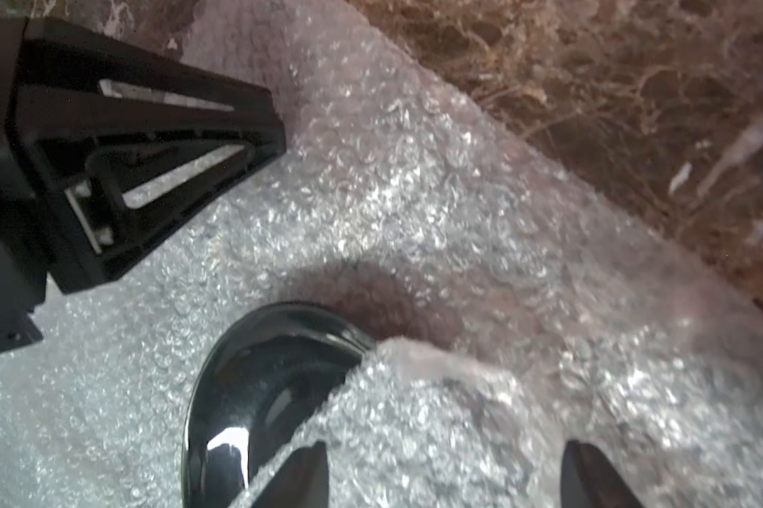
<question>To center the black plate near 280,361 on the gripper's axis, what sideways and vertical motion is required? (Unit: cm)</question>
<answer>Left by 6.0 cm, down by 4.3 cm.</answer>
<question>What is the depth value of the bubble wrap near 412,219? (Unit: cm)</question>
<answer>16.9 cm.</answer>
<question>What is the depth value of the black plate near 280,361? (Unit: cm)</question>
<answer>18.0 cm.</answer>
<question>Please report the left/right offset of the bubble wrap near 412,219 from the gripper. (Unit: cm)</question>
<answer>Left by 1.0 cm.</answer>
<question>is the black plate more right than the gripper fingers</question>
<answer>No.</answer>
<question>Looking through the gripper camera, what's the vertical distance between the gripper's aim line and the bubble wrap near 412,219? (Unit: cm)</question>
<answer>Up by 0.6 cm.</answer>
